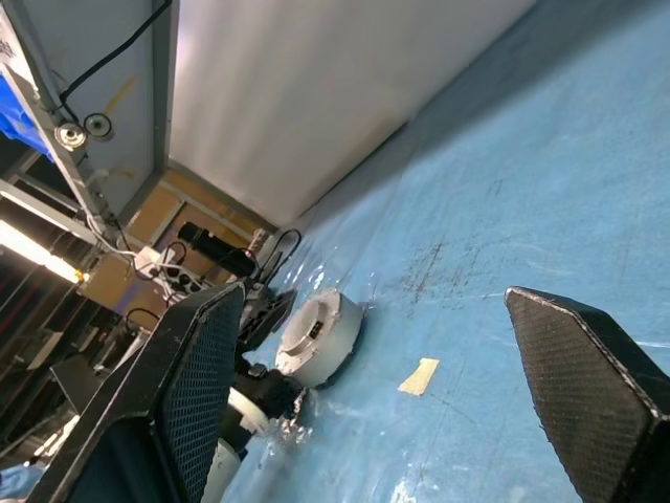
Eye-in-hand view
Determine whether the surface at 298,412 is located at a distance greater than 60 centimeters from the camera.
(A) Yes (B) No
B
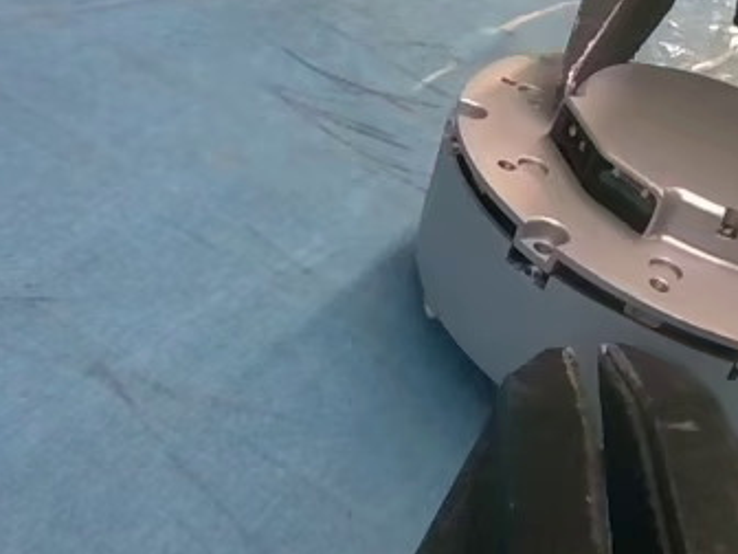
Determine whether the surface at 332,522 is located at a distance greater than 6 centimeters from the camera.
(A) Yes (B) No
A
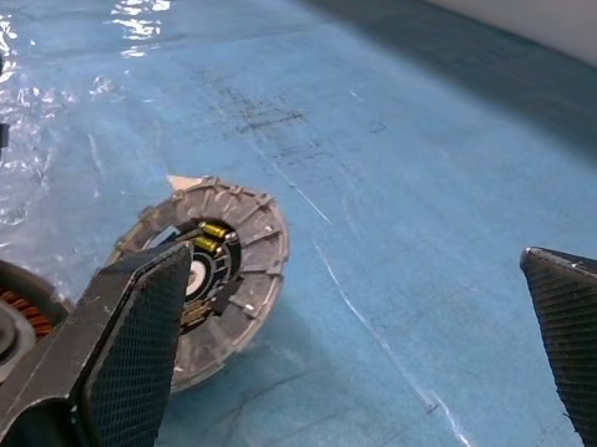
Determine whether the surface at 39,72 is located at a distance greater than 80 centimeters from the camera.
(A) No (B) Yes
A
